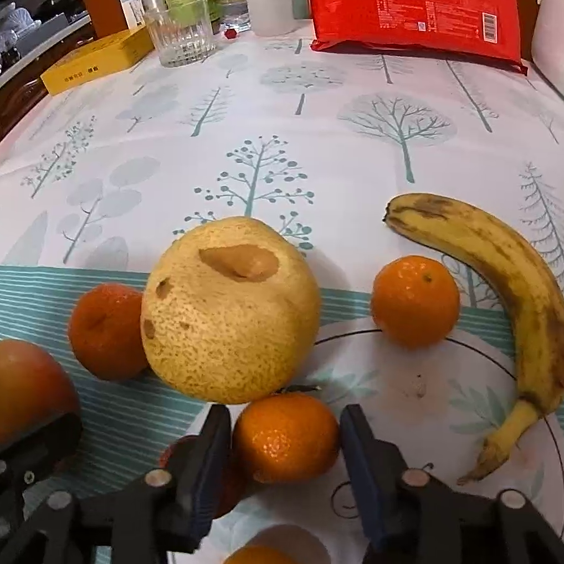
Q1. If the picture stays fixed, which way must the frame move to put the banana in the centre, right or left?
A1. right

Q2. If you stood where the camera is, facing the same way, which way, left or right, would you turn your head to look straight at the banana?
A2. right

